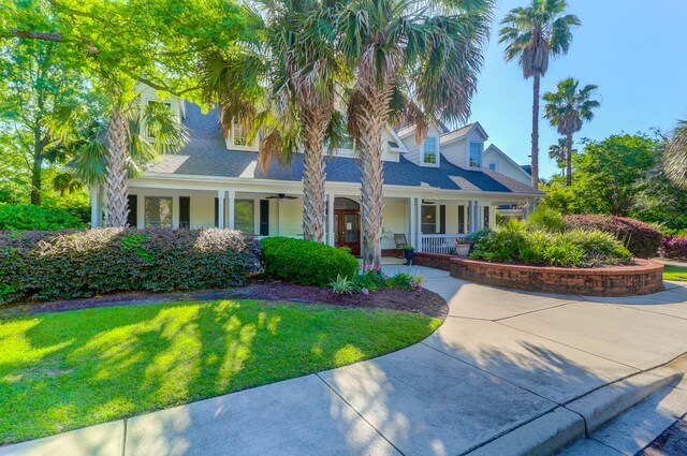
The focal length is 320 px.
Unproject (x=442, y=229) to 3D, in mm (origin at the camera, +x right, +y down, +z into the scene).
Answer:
(5777, 62, 18375)

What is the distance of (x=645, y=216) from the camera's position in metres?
18.5

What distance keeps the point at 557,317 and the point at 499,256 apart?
12.7 feet

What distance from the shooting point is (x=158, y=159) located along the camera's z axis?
11445mm

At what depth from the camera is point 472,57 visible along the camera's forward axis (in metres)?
7.98

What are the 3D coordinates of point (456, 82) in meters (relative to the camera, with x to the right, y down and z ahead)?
(2.78, -3.59, 7.77)

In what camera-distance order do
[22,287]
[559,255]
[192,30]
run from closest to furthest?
[22,287] < [192,30] < [559,255]

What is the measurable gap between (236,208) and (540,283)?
11562mm

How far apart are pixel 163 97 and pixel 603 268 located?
43.7 feet

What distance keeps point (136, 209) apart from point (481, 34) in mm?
13482

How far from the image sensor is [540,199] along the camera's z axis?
18016 mm

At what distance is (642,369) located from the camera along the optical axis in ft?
12.2

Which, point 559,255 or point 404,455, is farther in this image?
point 559,255

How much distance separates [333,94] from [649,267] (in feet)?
30.6

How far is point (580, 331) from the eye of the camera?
5.02 meters

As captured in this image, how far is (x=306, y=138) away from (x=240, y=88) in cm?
206

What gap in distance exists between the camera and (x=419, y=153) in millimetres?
17438

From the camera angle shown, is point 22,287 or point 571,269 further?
point 571,269

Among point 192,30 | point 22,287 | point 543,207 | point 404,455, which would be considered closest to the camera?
point 404,455

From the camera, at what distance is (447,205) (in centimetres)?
1841

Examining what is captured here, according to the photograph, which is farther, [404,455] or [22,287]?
[22,287]

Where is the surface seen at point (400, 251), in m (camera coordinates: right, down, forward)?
(2.81, 1.15, 15.43)

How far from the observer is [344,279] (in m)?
6.61
